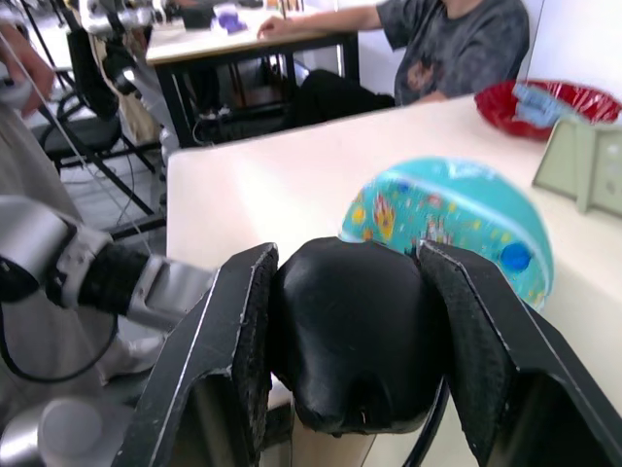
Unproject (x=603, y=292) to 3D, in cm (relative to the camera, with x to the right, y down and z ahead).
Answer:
(29.4, 6.2, 37.0)

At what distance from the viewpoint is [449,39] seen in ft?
3.42

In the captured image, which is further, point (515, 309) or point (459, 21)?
point (459, 21)

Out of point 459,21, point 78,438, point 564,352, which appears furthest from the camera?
point 459,21

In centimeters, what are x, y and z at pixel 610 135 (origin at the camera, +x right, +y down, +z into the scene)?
(34.3, -10.7, 42.1)

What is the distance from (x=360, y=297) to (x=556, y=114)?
71.0cm

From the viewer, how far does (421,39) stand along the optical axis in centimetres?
116.7

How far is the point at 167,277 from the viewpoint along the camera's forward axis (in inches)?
12.69

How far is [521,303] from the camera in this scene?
6.4cm

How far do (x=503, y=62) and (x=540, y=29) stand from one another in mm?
112

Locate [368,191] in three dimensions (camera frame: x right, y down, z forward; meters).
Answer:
(0.050, -0.033, 0.320)

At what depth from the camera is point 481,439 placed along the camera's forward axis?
0.06 meters

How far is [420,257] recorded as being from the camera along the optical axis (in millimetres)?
93

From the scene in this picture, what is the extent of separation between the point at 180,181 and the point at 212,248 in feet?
0.68

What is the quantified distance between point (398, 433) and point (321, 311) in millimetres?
27

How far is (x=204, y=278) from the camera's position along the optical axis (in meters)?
0.33

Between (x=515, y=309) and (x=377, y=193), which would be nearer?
(x=515, y=309)

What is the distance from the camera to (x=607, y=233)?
17.38 inches

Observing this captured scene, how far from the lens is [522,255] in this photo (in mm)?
255

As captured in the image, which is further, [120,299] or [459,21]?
[459,21]

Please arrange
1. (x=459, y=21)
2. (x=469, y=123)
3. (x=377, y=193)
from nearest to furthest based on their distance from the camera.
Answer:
(x=377, y=193), (x=469, y=123), (x=459, y=21)

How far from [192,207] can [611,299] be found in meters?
0.53

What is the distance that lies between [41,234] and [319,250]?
0.30m
